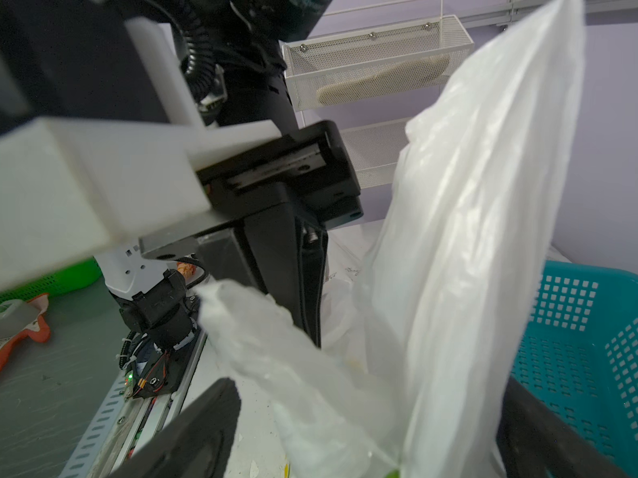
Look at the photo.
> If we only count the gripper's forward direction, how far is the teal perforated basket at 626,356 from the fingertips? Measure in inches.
6.6
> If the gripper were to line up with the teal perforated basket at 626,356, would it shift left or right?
right
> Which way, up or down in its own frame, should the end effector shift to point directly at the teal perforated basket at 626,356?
down
